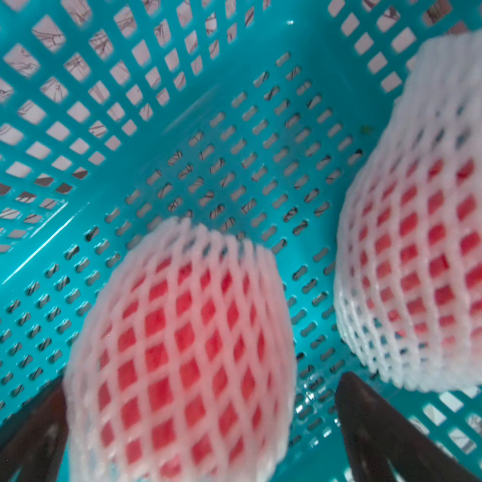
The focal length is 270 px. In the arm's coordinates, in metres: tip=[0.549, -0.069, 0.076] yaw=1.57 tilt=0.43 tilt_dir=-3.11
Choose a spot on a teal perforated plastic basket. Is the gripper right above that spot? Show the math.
Teal perforated plastic basket: at (29, 126)
Going straight down, the gripper lands at: (206, 327)
Gap right in the picture ≈ -0.061 m
Gap up in the picture ≈ 0.085 m
Picture right, in the arm's axes = (cos(yaw), sin(yaw)) = (cos(1.57), sin(1.57)) = (0.001, 1.000)
Picture up, in the arm's axes = (-sin(yaw), cos(yaw)) = (-1.000, 0.001)
Move = gap right · picture right + gap up · picture up = -0.061 · (0.001, 1.000) + 0.085 · (-1.000, 0.001) = (-0.085, -0.061) m
Target = tip + move = (0.549, -0.069) + (-0.085, -0.061) = (0.464, -0.130) m
Distance to move = √((-0.085)² + (-0.061)²) = 0.105 m
Lined up (within 0.02 m)? 0.105 ≥ 0.02, so no
